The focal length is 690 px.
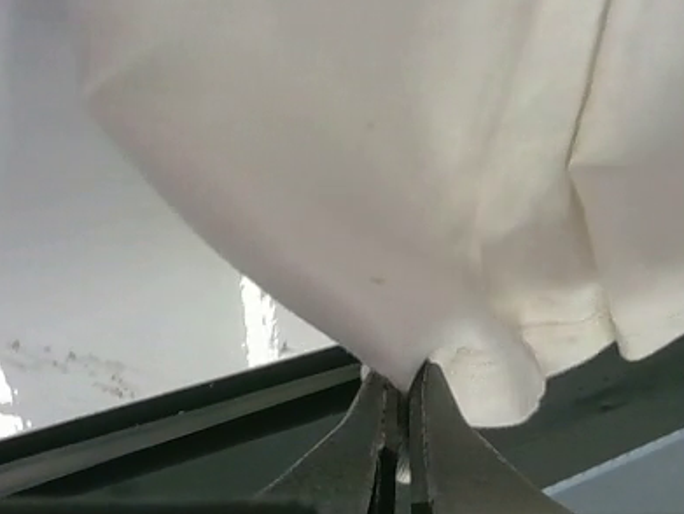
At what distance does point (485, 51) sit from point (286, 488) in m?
0.132

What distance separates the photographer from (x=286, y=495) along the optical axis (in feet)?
0.255

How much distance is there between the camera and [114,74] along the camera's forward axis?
146 millimetres

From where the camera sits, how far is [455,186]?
0.654 ft

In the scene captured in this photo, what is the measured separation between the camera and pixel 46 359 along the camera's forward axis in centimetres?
18.7

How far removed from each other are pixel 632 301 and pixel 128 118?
0.158 m

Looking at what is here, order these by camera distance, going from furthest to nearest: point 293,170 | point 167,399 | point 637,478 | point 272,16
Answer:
point 637,478, point 167,399, point 293,170, point 272,16

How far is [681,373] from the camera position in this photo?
0.343 metres

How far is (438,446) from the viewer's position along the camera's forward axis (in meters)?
0.094

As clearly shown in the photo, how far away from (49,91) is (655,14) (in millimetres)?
162

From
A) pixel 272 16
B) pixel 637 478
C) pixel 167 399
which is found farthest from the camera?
pixel 637 478

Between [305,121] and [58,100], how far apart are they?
2.09 inches

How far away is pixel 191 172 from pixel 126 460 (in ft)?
0.354

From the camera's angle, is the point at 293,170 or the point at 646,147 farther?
the point at 646,147

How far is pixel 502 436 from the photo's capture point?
0.995 feet

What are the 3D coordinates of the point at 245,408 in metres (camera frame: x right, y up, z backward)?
(-0.032, -0.050, -0.230)

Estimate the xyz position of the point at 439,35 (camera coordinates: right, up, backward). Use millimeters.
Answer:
(24, 54, -169)

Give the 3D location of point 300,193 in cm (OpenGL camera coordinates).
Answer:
(-1.0, 1.6, -17.5)

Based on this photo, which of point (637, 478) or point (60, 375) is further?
point (637, 478)

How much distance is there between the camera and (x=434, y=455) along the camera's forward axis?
0.297 ft

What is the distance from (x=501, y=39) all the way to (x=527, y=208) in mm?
58

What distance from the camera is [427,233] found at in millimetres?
199

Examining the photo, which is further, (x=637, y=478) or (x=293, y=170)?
(x=637, y=478)
